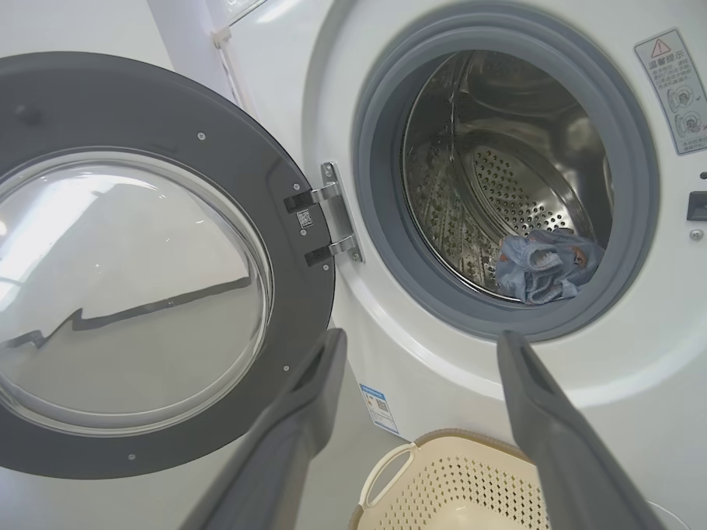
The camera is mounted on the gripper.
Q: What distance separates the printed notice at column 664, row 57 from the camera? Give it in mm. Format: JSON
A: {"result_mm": 232}
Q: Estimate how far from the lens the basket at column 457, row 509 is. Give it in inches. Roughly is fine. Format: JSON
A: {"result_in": 22}
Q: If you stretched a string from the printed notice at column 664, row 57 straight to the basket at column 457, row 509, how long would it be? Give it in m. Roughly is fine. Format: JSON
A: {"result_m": 0.58}
